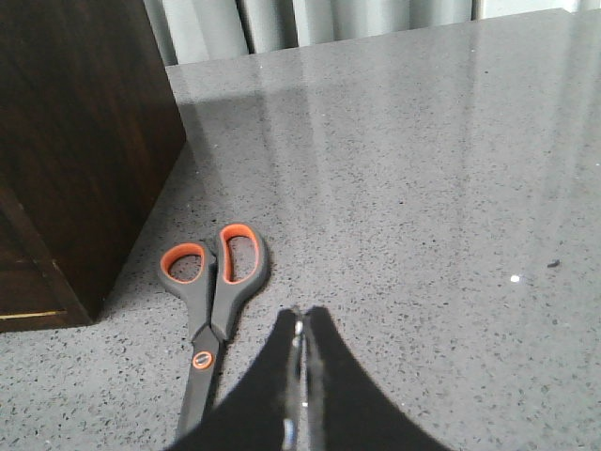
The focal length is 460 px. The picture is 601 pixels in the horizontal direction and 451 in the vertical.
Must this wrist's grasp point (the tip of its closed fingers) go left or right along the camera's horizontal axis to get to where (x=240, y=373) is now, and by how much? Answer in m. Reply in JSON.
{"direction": "left", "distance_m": 0.035}

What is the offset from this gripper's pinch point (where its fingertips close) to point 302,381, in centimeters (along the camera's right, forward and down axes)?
(-0.1, 1.0, 1.4)

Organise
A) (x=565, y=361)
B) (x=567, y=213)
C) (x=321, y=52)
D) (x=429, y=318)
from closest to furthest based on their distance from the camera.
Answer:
(x=565, y=361), (x=429, y=318), (x=567, y=213), (x=321, y=52)

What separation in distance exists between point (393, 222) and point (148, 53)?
0.872 ft

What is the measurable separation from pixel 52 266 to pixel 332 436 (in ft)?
0.818

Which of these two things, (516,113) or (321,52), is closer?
(516,113)

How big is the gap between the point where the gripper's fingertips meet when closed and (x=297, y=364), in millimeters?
32

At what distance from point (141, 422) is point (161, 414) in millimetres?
11

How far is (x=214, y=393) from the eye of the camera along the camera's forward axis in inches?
9.69

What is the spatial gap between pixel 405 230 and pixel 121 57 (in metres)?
0.253

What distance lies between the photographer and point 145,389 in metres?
0.254

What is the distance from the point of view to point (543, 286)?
0.888 ft

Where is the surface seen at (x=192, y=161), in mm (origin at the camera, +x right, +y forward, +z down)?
(-112, 461, -55)

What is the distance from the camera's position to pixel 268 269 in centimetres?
31.8

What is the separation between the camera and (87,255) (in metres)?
0.296

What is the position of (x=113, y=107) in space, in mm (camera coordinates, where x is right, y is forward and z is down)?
(-140, 340, -79)

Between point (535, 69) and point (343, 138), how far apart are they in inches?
9.61

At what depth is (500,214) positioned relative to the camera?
0.326 m

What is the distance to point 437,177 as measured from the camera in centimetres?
37.6

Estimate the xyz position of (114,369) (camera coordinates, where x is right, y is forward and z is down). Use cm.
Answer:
(-11.0, 26.8, 8.9)

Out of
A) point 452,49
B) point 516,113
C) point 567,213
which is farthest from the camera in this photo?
point 452,49

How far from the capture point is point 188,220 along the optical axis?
378mm

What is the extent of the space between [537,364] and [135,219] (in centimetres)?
29.1

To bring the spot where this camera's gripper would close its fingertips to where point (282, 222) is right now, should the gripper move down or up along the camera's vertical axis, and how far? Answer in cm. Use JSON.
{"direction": "up", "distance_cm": 2.7}

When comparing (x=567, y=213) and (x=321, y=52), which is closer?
(x=567, y=213)

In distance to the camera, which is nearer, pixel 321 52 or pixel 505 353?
pixel 505 353

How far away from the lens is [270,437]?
0.063 meters
